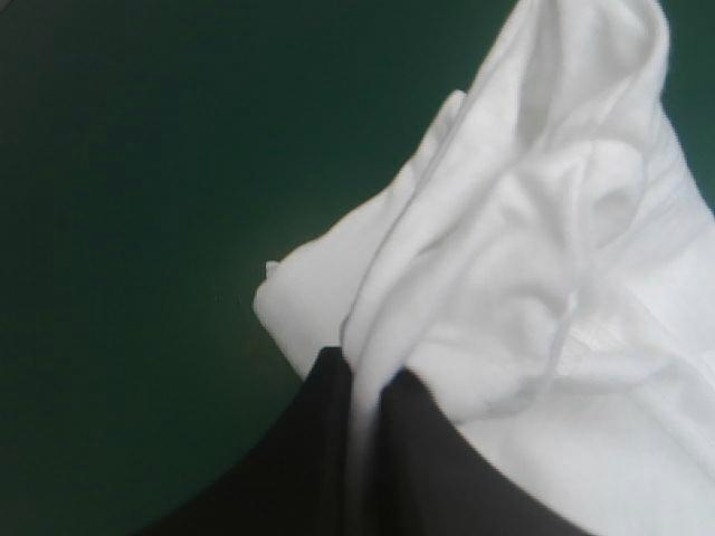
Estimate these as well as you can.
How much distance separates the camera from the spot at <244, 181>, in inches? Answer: 12.2 inches
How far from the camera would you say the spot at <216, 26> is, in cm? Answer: 35.8 centimeters
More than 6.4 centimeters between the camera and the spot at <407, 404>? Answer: yes
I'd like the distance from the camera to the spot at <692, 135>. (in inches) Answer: 9.0 inches
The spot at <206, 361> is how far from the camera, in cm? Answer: 28.3 centimeters
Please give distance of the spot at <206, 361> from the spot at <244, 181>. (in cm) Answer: 10.0 centimeters
